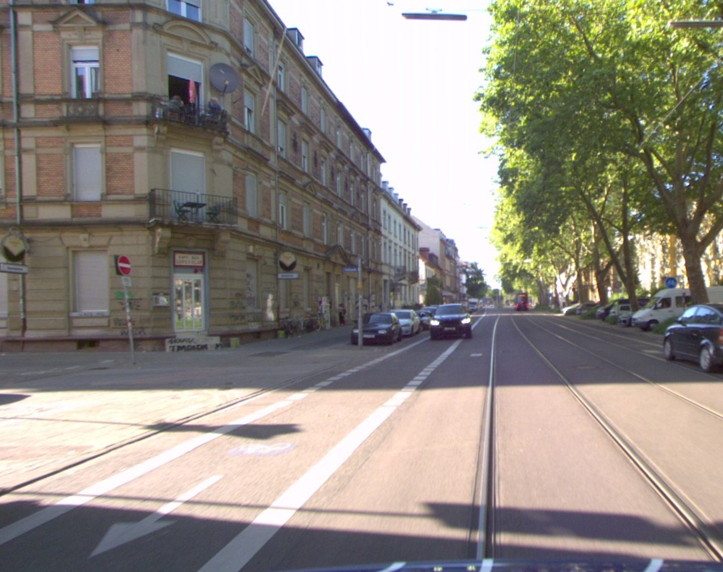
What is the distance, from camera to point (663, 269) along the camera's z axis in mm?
54239

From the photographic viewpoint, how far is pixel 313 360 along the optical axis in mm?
16985

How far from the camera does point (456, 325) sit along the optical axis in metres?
23.1

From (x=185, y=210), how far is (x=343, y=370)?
35.4 ft

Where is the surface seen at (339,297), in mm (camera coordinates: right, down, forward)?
(-1130, 861, 36649)

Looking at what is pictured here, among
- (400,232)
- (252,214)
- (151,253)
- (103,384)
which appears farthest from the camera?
(400,232)

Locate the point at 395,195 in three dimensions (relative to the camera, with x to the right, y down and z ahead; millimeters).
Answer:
(4253, -9852, 56609)

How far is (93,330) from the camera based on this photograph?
21.1m

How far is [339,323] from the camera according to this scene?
3510 centimetres

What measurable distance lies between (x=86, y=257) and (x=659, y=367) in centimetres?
2008

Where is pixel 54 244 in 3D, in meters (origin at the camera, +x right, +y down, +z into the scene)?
(-10.46, -1.40, 21.41)

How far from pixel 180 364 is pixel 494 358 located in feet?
31.4

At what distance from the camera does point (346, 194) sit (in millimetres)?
37742

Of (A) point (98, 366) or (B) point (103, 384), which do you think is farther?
(A) point (98, 366)

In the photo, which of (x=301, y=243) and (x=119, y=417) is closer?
(x=119, y=417)

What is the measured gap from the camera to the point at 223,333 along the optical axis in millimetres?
21535

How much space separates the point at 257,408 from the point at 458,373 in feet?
15.8

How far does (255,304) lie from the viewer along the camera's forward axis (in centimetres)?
2457

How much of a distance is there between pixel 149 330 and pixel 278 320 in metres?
6.50

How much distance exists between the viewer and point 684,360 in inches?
410

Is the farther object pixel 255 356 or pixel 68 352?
pixel 68 352

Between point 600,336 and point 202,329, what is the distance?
16826mm

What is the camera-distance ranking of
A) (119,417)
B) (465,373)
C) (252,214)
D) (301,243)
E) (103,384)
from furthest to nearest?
1. (301,243)
2. (252,214)
3. (103,384)
4. (465,373)
5. (119,417)
